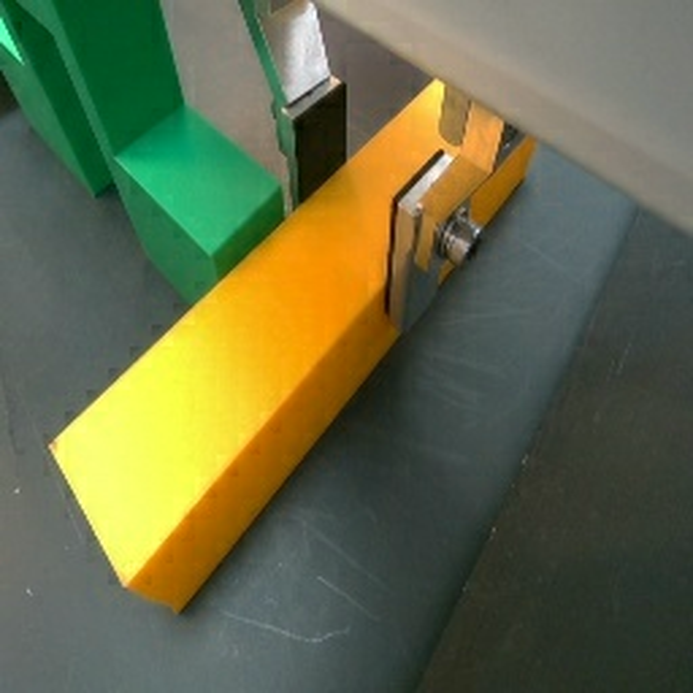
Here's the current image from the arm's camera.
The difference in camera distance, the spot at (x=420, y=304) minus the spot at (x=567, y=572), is 0.02 meters.
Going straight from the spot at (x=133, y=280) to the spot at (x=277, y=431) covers 0.10 meters.
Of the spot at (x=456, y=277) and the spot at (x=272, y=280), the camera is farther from the spot at (x=456, y=277).
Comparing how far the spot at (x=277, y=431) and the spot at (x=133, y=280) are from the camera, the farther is the spot at (x=133, y=280).
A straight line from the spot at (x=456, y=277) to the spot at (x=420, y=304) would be 0.05 meters long.
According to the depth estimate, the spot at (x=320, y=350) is 0.11 meters from the camera.
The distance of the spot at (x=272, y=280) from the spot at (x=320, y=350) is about 0.02 meters.
